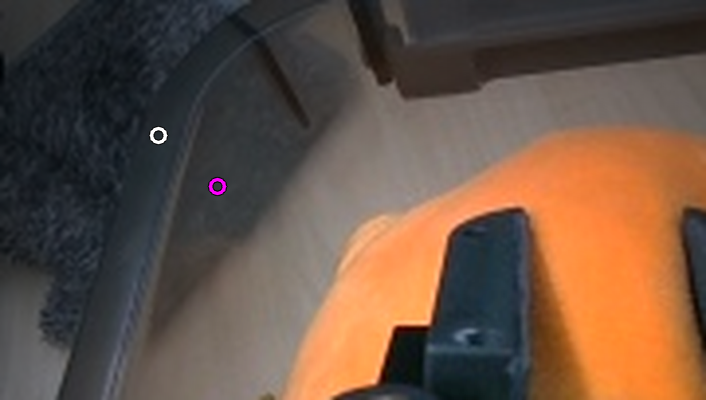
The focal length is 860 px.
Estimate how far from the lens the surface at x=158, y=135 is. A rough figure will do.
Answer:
15 cm
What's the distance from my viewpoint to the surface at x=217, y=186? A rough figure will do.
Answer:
16 cm
